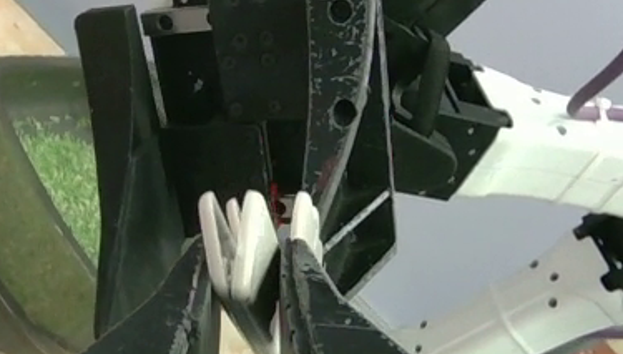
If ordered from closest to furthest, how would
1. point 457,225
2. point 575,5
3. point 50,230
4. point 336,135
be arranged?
point 336,135, point 50,230, point 575,5, point 457,225

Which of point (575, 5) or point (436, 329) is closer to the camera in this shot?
point (436, 329)

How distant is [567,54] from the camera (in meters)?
0.79

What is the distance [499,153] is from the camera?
39.2cm

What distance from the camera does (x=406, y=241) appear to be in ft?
3.04

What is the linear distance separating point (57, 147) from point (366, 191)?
49.0 cm

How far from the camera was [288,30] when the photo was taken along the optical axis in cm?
25.6

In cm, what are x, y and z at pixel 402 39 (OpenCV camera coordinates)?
(4.1, -6.4, 33.6)

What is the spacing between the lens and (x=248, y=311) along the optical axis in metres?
0.14

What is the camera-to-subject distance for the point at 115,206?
0.790ft

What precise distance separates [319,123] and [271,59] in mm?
40

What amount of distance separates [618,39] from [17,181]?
2.048ft

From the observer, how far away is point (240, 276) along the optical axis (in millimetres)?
136

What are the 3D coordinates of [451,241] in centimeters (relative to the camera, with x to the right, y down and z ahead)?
(17.1, 8.1, 91.9)

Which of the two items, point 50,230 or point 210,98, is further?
point 50,230

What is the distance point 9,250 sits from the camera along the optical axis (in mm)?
462

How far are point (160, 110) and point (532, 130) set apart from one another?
0.693ft

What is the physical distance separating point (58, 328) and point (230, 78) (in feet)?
0.92

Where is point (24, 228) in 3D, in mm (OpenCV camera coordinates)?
(-191, 34, 460)

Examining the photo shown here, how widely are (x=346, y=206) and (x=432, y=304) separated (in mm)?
739

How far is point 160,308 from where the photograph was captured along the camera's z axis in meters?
0.10

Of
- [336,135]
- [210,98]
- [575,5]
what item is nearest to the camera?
[336,135]
